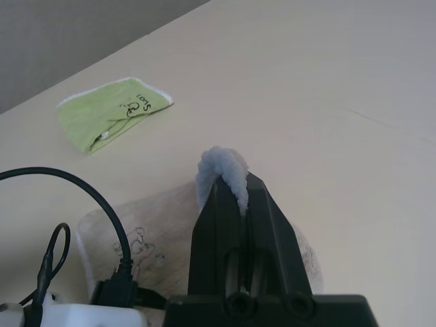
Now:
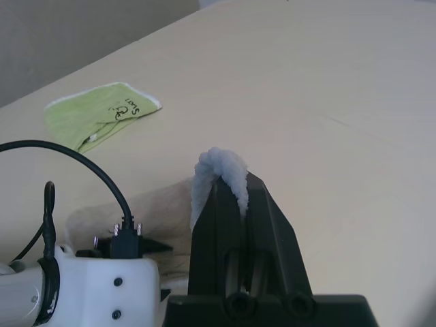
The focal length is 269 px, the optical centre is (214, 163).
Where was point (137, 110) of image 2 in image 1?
[148, 106]
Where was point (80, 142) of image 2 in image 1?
[92, 140]
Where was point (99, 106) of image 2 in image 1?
[110, 103]
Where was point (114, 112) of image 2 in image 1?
[125, 109]
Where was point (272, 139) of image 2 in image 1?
[289, 134]
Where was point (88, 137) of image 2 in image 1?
[100, 135]
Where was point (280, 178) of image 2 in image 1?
[299, 175]
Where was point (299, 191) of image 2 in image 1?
[320, 189]
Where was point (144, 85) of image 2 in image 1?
[155, 80]
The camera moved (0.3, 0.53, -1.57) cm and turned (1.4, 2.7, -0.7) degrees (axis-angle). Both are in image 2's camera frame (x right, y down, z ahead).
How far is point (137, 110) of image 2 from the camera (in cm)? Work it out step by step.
Match in image 1: (148, 106)
Lens distortion: small
Without the rotation = (148, 106) rotated by (-1.4, -2.7, 0.7) degrees = (135, 111)
Disparity in x = 135 − 137 = -2 px, too small to triangulate
Estimated depth ≈ 47.2 cm
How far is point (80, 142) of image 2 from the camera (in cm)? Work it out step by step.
Match in image 1: (92, 140)
Lens distortion: small
Without the rotation = (92, 140) rotated by (-1.4, -2.7, 0.7) degrees = (77, 145)
Disparity in x = 77 − 80 = -3 px, too small to triangulate
Estimated depth ≈ 43.6 cm
